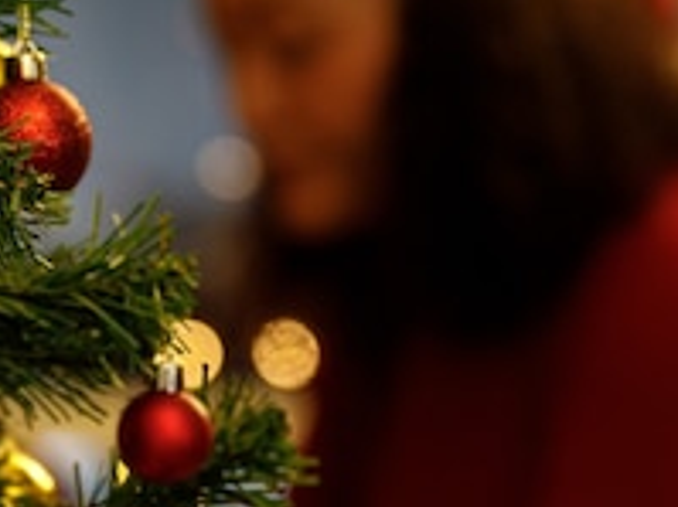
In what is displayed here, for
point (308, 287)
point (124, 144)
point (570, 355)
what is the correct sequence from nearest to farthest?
point (570, 355) < point (308, 287) < point (124, 144)

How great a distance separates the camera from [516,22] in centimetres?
153

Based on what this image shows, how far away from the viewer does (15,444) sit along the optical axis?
0.85 meters

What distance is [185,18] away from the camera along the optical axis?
3.36 m

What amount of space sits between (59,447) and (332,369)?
29.3 inches

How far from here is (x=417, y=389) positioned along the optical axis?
1.59 meters

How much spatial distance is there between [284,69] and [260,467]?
2.74 ft

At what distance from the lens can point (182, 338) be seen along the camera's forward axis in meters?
0.72

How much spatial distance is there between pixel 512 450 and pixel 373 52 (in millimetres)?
262

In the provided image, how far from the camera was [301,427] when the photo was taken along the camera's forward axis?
1.84 m

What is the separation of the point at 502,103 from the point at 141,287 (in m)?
0.86

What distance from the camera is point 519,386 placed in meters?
1.53

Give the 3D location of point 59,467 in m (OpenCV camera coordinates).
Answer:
(-0.24, 0.19, 2.12)

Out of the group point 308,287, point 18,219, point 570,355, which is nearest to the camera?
point 18,219

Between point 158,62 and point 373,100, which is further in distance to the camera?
point 158,62

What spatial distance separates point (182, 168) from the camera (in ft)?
11.1

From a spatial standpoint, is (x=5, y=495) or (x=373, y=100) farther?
(x=373, y=100)

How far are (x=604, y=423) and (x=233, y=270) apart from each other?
57 cm

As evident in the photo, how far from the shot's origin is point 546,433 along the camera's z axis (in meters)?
1.50

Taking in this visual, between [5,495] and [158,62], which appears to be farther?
[158,62]

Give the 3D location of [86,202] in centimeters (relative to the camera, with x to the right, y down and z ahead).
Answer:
(-34, -7, 331)

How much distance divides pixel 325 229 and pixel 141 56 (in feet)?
5.63

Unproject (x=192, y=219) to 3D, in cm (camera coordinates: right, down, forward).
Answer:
(-20, -5, 328)
